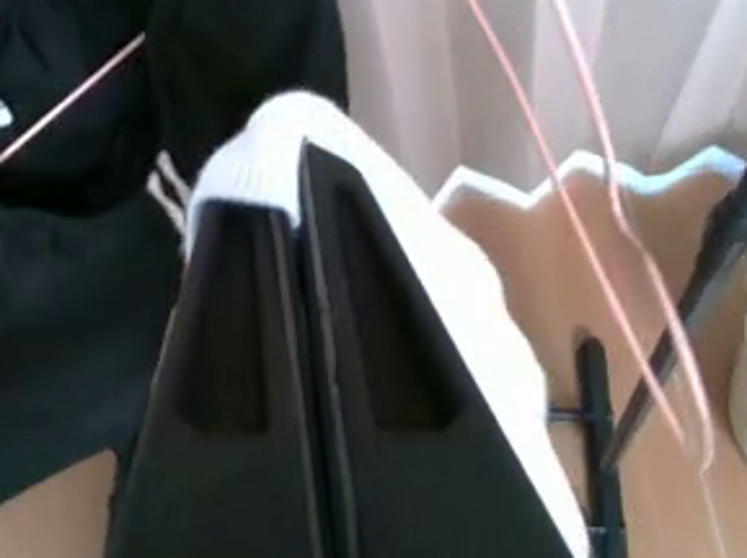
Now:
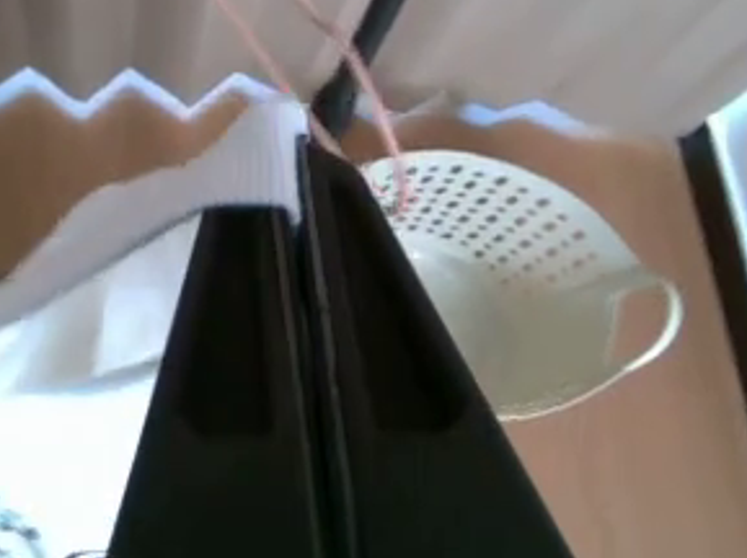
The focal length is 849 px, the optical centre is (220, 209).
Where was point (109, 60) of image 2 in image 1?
[441, 162]
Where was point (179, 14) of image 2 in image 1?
[509, 115]
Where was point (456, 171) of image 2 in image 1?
out of view
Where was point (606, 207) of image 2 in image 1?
out of view
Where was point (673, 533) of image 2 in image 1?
out of view
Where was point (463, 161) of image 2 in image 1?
out of view
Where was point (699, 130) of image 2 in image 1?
out of view
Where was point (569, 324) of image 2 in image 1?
out of view
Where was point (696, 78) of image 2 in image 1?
out of view
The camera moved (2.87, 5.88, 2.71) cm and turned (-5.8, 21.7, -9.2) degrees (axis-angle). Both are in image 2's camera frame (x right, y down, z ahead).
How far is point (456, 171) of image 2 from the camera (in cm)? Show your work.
Same point in image 1: out of view, so can't triangulate
Estimated depth ≈ 128.0 cm
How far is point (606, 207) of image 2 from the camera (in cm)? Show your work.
Same point in image 1: out of view, so can't triangulate
Estimated depth ≈ 160.9 cm
